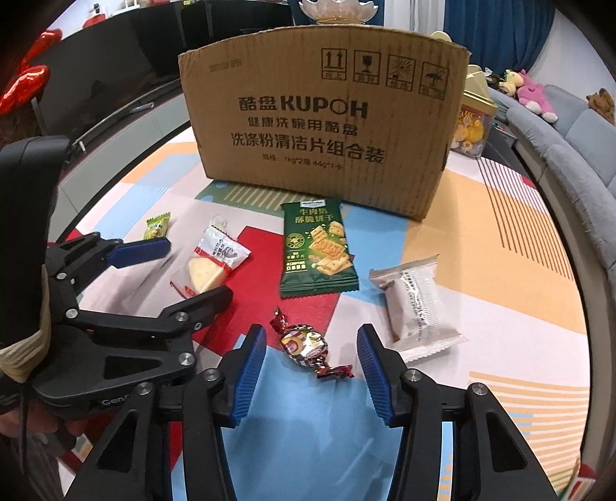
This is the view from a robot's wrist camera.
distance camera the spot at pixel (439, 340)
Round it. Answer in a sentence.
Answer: The camera sees the spot at pixel (439, 340) at a depth of 5 in.
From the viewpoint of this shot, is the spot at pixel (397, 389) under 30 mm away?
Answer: no
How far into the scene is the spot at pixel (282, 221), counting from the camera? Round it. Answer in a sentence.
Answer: The camera is separated from the spot at pixel (282, 221) by 8 in.
